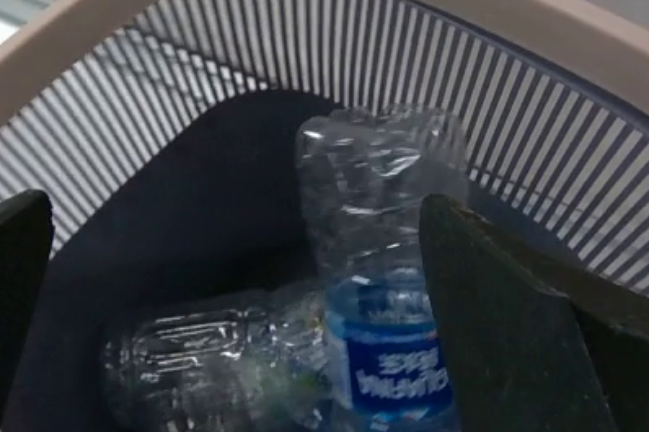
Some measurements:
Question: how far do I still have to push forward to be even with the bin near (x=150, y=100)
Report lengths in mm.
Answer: 116 mm

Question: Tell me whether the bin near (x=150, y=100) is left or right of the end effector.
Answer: left

